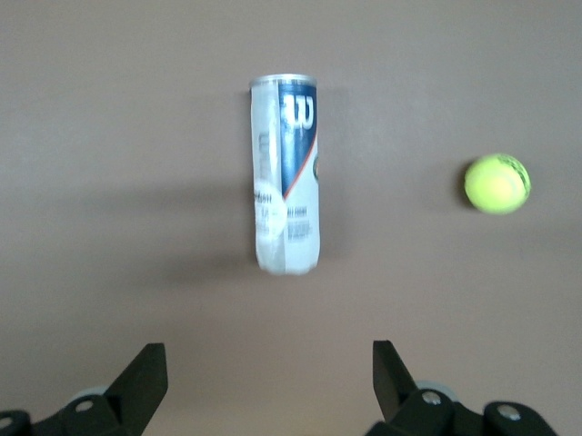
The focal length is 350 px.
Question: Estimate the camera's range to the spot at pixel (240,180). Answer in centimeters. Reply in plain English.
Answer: The depth of the spot at pixel (240,180) is 43.9 centimeters.

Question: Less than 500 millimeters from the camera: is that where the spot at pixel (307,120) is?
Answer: Yes.

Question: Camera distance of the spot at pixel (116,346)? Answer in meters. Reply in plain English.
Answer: Measured from the camera, the spot at pixel (116,346) is 0.475 meters away.

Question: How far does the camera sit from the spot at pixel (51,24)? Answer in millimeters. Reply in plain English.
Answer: From the viewpoint of this photo, the spot at pixel (51,24) is 403 millimeters away.

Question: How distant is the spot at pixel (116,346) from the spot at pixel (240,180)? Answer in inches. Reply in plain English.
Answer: As the crow flies, the spot at pixel (240,180) to the spot at pixel (116,346) is 11.2 inches.

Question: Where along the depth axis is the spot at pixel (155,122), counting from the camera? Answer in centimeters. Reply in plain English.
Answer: The range from the camera to the spot at pixel (155,122) is 42.4 centimeters.

